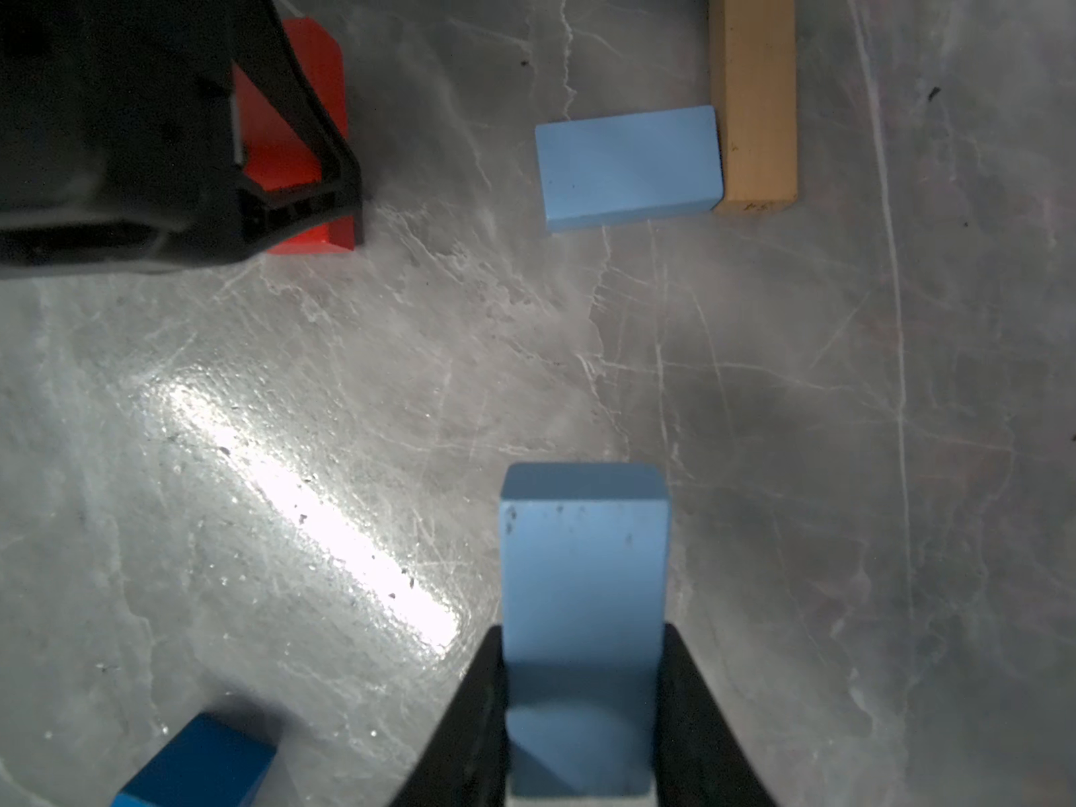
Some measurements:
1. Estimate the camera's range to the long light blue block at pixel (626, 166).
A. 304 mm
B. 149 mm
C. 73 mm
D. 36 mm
B. 149 mm
